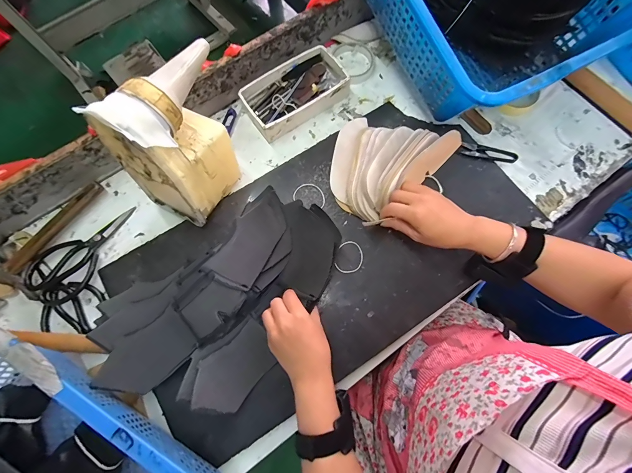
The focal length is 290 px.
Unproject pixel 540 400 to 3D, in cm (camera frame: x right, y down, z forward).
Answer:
(17.7, 13.0, 22.9)

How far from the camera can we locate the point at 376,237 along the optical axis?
0.470m

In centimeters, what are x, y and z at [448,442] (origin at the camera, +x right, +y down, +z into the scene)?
(10.1, 15.7, 22.1)

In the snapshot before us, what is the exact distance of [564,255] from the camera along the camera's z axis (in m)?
0.361

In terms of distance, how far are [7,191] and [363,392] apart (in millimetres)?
634

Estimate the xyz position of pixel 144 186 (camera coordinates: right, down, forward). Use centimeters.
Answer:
(-27.2, -8.0, 46.2)

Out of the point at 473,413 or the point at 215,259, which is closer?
the point at 473,413

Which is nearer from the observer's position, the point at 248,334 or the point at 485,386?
the point at 485,386

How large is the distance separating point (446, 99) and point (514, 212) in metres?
0.212

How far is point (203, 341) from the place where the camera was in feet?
1.300

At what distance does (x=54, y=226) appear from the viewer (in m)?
0.496

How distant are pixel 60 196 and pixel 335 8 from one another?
23.60 inches

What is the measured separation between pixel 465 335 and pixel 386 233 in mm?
184

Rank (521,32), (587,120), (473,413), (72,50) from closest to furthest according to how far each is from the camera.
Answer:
(473,413) → (521,32) → (587,120) → (72,50)

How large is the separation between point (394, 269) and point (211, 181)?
12.47 inches

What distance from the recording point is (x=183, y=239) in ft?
1.554

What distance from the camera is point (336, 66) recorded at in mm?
543

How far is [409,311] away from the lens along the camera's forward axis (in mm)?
440

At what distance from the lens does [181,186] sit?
0.385 metres

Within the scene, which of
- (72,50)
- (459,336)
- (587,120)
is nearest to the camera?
(459,336)

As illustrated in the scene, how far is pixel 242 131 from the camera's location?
1.811ft

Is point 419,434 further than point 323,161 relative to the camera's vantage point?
No

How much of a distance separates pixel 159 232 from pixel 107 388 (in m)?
0.239
